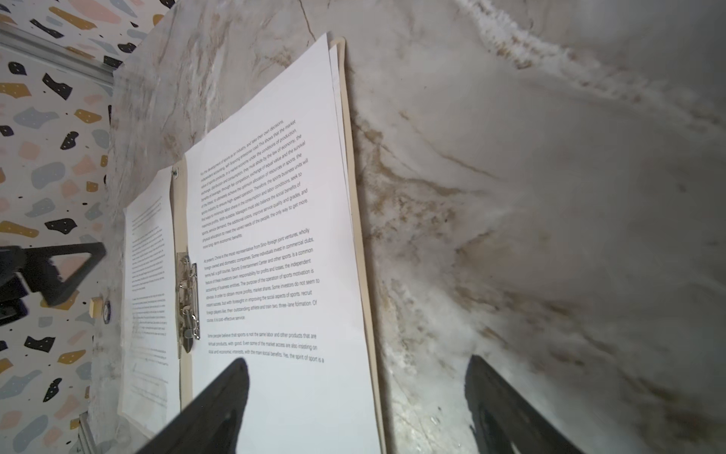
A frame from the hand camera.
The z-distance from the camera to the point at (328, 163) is 0.167 meters.
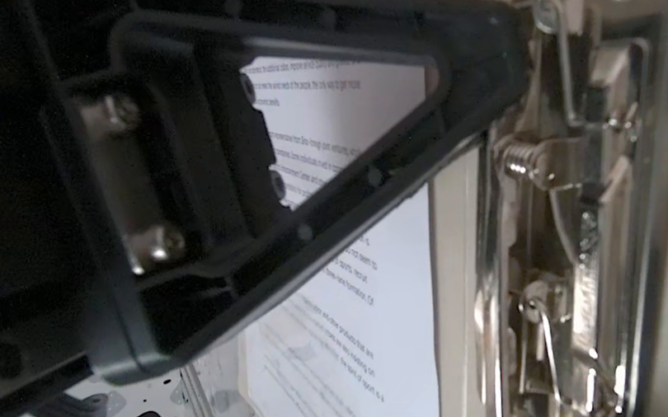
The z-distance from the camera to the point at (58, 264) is 0.104 meters.
